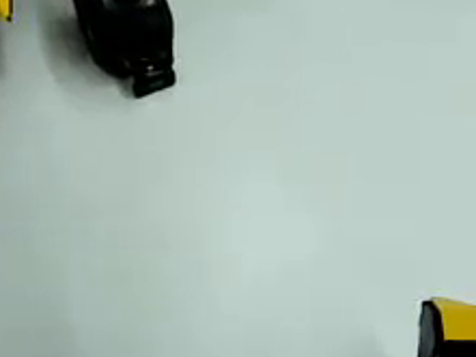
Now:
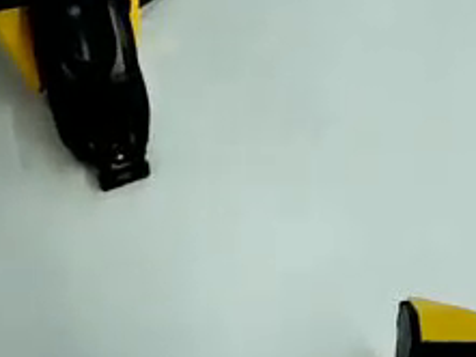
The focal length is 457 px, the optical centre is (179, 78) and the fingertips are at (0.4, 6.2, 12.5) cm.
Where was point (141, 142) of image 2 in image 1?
[169, 58]
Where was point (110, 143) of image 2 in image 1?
[141, 57]
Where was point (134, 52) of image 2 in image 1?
out of view
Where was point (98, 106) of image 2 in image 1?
[127, 28]
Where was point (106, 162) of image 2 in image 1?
[140, 72]
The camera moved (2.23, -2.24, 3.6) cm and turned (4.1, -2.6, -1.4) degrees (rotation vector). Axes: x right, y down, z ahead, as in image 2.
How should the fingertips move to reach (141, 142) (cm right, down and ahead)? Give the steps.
In image 1: (169, 58)
Lens distortion: small
With the camera's turn undone = (169, 58) rotated by (-4.1, 2.6, 1.4) degrees = (190, 91)
Disparity in y = 91 - 142 = -51 px
Pixels from centre = 91 - 78 = 13 px
Depth = (focal length * move down - pixels from centre * move ahead) / disparity = (457 * (-2.24) - 13 * 3.6) / (-51) = (-1023.68 - 46.8) / (-51) = -1070.48 / (-51) = 21.0 cm
Right of the camera = (x - centre x) * depth / focal length = (141 - 179) * 21.0 / 457 = -1.7 cm
Down from the camera = (y - centre y) * depth / focal length = (142 - 78) * 21.0 / 457 = 2.9 cm
From the fingertips = (right, down, depth) - fingertips = (-1.7, 2.9, 21.0) - (0.4, 6.2, 12.5) = (-2.1, -3.3, 8.5) cm
Between the fingers? no
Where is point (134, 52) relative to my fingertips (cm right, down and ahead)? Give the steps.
In image 1: out of view, so can't triangulate
Depth by eye ≈ 21.1 cm
Right of the camera = (x - centre x) * depth / focal length = (134 - 179) * 21.1 / 457 = -2.1 cm
Down from the camera = (y - centre y) * depth / focal length = (52 - 78) * 21.1 / 457 = -1.2 cm
From the fingertips = (right, down, depth) - fingertips = (-2.1, -1.2, 21.1) - (0.4, 6.2, 12.5) = (-2.5, -7.4, 8.6) cm
Between the fingers? no
